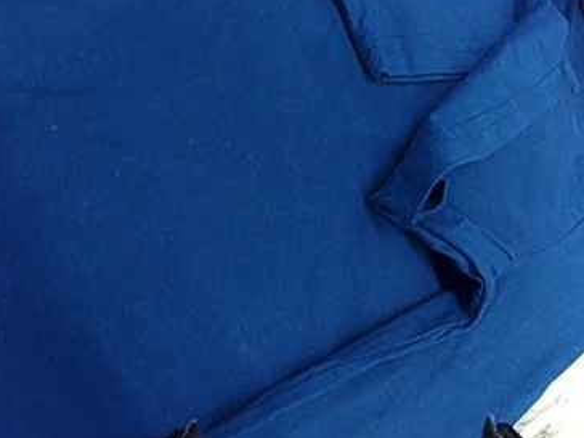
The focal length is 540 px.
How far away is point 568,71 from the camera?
0.293m

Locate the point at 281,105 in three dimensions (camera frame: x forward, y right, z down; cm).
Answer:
(21.6, -0.4, -4.6)

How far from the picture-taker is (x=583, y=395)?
31.1 centimetres

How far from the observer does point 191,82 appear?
7.88 inches

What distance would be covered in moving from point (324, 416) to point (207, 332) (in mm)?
62

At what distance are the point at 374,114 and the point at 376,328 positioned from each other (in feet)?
0.310

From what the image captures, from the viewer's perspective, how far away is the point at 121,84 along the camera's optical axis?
0.617 feet

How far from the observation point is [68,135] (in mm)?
180

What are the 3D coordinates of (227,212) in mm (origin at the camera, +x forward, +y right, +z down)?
(205, -25, -2)

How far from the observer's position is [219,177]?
0.670ft

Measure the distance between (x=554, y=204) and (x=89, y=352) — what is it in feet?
0.816

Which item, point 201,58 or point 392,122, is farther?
point 392,122

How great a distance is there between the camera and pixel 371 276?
0.759 feet

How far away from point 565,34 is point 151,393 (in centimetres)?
29.2

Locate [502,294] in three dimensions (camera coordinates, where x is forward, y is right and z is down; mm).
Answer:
(265, 109, 41)

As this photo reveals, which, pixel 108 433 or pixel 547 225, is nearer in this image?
pixel 108 433

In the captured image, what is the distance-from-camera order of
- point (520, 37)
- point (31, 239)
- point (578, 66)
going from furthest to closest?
point (578, 66), point (520, 37), point (31, 239)

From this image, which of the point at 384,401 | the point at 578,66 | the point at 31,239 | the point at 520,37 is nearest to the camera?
the point at 31,239

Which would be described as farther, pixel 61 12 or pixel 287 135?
pixel 287 135

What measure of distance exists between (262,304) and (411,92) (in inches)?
4.72

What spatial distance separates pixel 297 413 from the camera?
0.212 metres

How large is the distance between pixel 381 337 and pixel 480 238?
6.8 cm

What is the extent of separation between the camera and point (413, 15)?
0.814 feet
